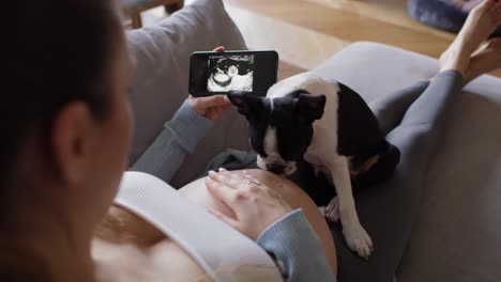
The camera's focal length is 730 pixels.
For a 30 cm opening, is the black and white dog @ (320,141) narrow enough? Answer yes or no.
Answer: Yes.
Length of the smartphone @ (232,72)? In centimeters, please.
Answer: 15 cm.
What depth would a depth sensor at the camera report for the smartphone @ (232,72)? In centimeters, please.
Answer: 123 cm.
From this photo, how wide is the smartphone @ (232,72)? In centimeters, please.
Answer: 7 cm.
